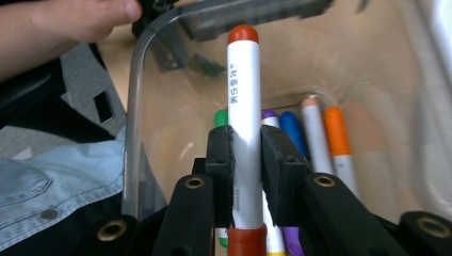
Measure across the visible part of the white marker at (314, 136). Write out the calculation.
Physical size ≈ 1.5 cm
Endpoints: (307, 138), (324, 135)
Size in the image = √((324 − 307)² + (138 − 135)²) = 17 px
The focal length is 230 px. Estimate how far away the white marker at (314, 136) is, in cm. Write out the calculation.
Distance from the camera = focal length × physical size / size in the image = 230 × 1.5 / 17 = 20.3 cm
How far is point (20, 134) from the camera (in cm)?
114.4
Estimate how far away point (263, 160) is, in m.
0.094
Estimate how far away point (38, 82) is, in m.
0.306
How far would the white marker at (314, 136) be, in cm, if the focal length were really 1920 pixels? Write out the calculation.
Distance from the camera = focal length × physical size / size in the image = 1920 × 1.5 / 17 = 169.4 cm
